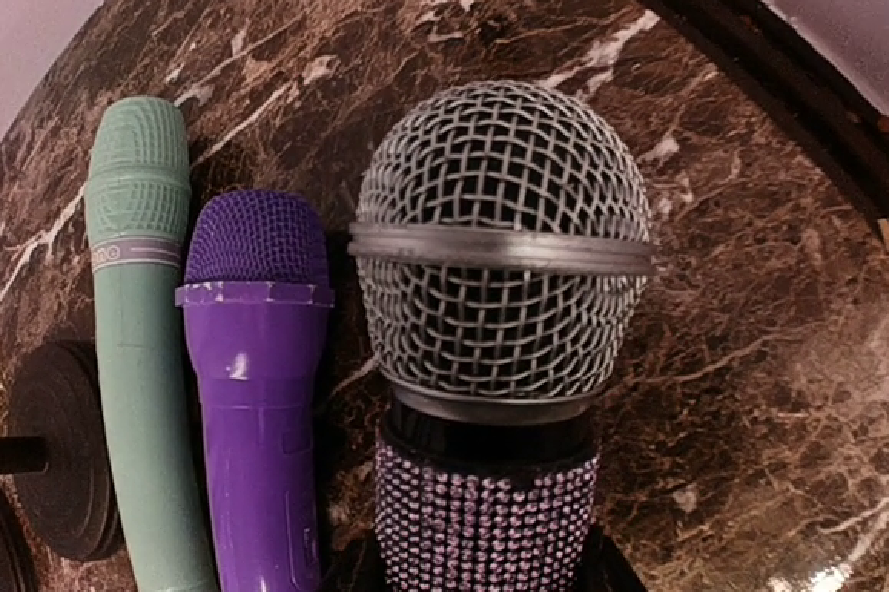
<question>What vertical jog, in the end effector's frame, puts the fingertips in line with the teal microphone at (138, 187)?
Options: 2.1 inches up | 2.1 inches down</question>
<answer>2.1 inches up</answer>
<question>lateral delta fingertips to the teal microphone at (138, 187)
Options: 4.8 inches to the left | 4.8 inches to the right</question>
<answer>4.8 inches to the left</answer>
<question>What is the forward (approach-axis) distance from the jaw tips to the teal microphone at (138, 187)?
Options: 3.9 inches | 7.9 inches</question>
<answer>3.9 inches</answer>
